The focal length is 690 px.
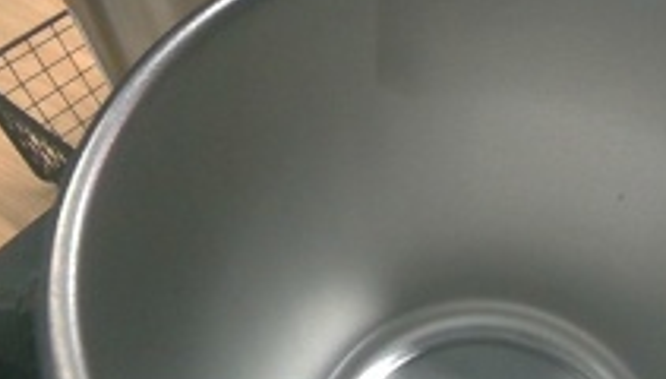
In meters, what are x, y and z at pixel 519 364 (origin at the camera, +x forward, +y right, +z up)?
(0.127, 0.035, -0.033)

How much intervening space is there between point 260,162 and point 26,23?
47.7 cm

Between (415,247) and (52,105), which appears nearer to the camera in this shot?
(415,247)

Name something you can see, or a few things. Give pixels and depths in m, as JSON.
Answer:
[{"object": "empty steel cup", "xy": [563, 235], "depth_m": 0.121}]

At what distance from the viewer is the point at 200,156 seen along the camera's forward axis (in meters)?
0.09

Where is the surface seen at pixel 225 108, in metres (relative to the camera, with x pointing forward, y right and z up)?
(0.092, -0.014, 0.011)

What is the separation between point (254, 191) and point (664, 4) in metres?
0.06

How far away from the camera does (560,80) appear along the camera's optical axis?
0.11 meters

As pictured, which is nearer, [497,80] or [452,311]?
[497,80]

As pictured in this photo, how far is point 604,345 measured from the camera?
0.12 m

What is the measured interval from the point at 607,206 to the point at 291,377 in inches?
2.33

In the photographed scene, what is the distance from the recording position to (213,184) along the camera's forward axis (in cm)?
9.3

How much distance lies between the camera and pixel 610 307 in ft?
0.39

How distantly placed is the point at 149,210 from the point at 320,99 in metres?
0.03

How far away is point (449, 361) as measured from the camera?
0.13 m

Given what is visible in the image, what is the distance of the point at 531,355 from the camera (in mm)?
128

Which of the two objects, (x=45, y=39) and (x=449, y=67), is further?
(x=45, y=39)

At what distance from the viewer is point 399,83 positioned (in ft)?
0.36
